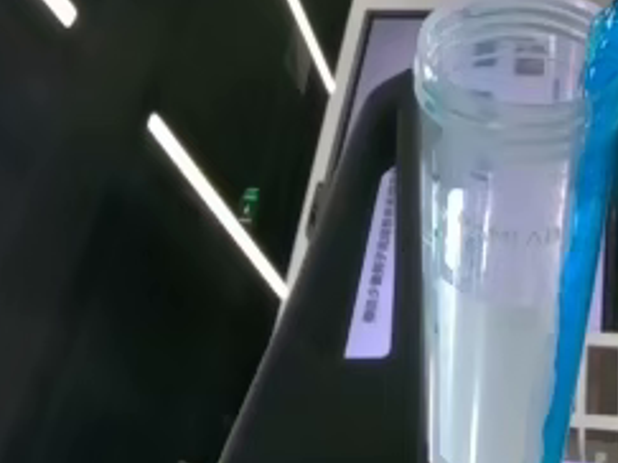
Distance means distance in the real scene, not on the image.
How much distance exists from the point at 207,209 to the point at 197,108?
77.9 cm

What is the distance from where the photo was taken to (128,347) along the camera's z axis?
6.017 meters

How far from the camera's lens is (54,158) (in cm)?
521.9

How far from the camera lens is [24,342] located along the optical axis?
5343 mm

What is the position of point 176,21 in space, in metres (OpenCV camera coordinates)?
(-0.885, -1.440, 5.716)

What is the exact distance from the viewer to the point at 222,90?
6.203 meters

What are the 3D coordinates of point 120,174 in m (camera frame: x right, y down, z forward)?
(-1.194, -0.389, 5.623)

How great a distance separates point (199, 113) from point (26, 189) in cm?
141.0

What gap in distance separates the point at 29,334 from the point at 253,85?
7.795ft

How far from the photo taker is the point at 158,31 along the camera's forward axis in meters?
5.615

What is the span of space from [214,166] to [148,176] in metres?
0.619

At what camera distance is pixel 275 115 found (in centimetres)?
672.7

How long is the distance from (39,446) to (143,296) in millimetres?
1103

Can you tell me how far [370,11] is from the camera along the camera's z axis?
3.622 m

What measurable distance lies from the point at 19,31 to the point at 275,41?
7.233 feet

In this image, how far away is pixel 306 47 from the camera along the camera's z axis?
6.848 metres

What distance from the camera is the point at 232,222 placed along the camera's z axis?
6.539m

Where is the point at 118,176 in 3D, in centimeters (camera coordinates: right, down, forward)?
(-120.7, -37.1, 560.9)
